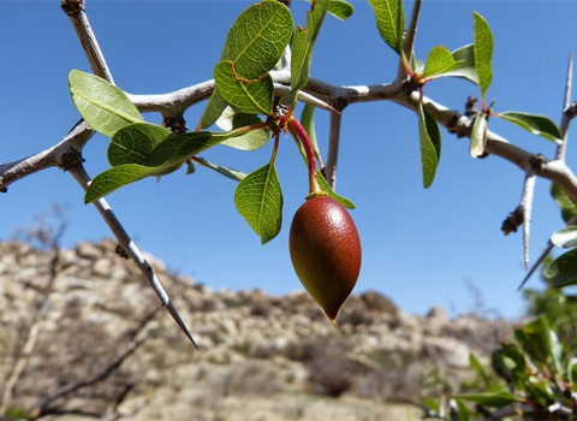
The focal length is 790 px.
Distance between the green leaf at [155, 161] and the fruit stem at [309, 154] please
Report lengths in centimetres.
About 2.6 centimetres.
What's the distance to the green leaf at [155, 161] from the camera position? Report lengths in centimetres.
About 11.3 centimetres.
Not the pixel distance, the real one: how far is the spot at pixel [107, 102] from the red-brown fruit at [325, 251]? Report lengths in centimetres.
About 3.9 centimetres.
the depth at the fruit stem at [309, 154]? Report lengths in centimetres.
About 12.7 centimetres.
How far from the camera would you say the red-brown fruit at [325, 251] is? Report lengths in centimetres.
About 11.4 centimetres.
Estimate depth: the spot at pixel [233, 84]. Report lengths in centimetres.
About 11.5 centimetres.
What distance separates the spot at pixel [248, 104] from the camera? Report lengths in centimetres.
About 11.8 centimetres.
